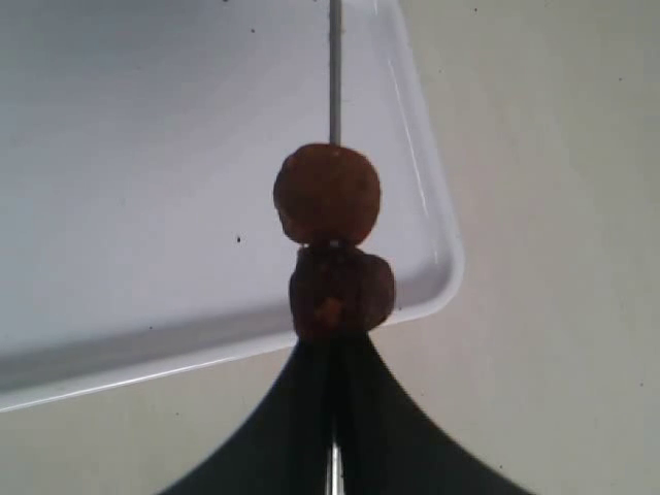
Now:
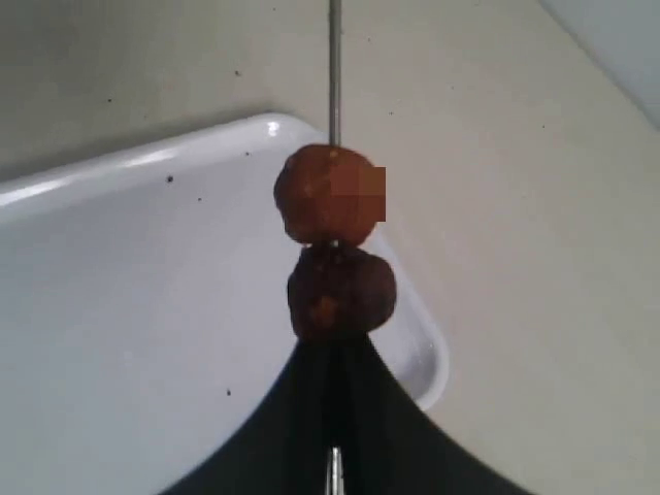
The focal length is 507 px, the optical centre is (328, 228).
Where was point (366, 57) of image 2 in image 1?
out of view
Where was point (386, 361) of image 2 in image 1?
[400, 256]
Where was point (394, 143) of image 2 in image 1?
[469, 37]
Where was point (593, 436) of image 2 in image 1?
[570, 383]
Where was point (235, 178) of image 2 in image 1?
[295, 17]
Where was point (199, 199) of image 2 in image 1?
[251, 26]
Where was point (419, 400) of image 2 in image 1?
[423, 302]
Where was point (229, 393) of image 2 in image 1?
[238, 239]
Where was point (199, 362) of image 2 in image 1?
[214, 199]
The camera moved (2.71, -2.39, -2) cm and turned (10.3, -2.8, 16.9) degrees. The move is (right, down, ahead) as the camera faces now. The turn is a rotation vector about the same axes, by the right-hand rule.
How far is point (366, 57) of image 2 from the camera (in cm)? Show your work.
Same point in image 1: out of view, so can't triangulate
Estimated depth ~ 37.1 cm
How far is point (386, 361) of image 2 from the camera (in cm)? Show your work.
Same point in image 1: (400, 256)
Lens distortion: small
Corrected for the turn = (400, 256) rotated by (-10.3, 2.8, -16.9) degrees = (446, 322)
Shift in x = 446 - 386 = 60 px
Pixels from centre = 446 - 328 = 118 px
Depth = (focal length * move right - pixels from centre * move ahead) / shift = (507 * 2.71 - 118 * (-2)) / 60 = (1373.97 - (-236)) / 60 = 1609.97 / 60 = 26.8 cm
